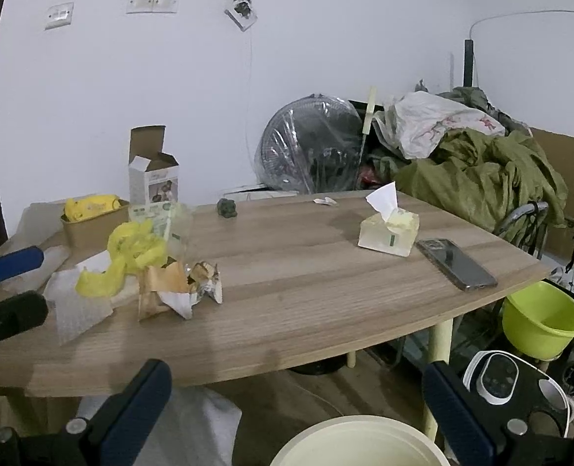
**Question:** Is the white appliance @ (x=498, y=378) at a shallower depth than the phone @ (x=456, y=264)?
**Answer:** no

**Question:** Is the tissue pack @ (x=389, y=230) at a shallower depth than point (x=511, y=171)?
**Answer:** yes

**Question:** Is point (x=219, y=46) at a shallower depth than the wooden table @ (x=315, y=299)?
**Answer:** no

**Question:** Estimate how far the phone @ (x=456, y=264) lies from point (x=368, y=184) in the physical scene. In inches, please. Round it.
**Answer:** Approximately 29 inches.

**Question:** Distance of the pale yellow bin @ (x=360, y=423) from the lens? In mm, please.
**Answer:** That's 326 millimeters.

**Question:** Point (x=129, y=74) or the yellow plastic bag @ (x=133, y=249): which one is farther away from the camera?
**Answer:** I think point (x=129, y=74).

